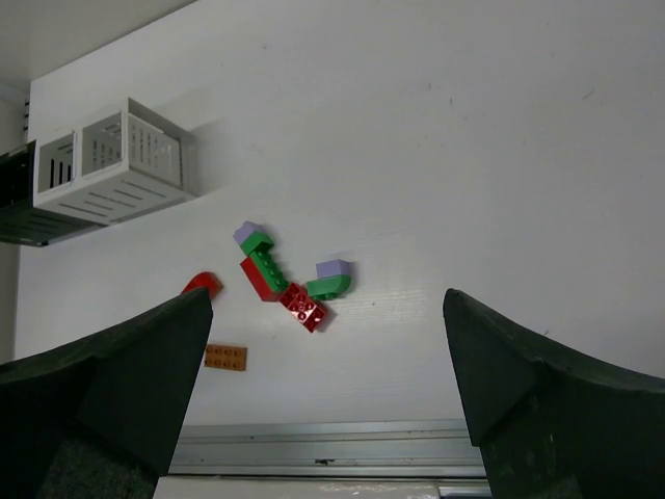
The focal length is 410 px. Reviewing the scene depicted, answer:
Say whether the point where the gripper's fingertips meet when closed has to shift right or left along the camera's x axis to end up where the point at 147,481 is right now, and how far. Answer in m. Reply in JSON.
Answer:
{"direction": "left", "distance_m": 0.044}

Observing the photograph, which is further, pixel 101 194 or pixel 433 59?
pixel 101 194

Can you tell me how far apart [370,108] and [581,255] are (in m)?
0.310

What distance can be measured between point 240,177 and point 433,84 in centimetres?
30.0

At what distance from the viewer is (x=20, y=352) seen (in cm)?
73.6

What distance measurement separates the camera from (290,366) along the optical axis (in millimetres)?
528

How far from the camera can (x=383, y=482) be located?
456 mm

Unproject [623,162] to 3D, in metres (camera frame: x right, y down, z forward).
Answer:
(0.293, -0.087, 0.419)

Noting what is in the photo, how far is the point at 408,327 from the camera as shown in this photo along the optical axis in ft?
1.568

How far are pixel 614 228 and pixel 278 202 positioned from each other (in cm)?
40.3

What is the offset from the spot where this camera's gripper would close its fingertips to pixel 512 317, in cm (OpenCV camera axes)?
(19.0, 5.7, 28.8)

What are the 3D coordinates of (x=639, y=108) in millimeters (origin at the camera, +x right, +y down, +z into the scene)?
(311, -144, 421)

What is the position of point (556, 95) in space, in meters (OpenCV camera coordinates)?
(0.242, -0.171, 0.455)

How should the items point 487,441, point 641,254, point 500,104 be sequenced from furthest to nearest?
point 500,104 → point 641,254 → point 487,441

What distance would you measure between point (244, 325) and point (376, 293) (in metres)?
0.196

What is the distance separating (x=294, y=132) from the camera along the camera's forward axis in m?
0.583

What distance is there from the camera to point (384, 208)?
0.512 metres

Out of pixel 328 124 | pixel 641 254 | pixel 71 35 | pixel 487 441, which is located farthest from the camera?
pixel 71 35

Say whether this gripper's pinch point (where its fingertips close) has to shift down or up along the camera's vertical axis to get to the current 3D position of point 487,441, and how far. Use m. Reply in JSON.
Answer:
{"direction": "down", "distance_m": 0.032}

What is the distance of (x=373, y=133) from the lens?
535mm

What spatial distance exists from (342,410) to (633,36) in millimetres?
530

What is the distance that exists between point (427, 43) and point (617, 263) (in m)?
0.347

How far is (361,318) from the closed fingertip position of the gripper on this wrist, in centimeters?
36.1

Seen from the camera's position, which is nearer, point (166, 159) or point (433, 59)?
point (433, 59)

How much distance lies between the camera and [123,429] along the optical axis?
3.61 inches

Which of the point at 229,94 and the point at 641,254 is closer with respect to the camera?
the point at 641,254

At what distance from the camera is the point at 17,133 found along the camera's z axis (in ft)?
2.846
